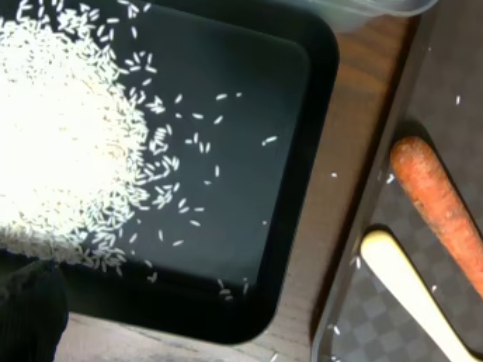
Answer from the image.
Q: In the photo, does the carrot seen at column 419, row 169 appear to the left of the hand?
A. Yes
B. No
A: B.
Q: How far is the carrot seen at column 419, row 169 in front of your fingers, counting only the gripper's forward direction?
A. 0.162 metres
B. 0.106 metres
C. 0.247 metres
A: A.
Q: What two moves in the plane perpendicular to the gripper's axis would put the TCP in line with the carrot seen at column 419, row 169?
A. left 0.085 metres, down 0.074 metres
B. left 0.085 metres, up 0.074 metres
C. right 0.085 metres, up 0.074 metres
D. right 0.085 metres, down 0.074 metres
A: D.
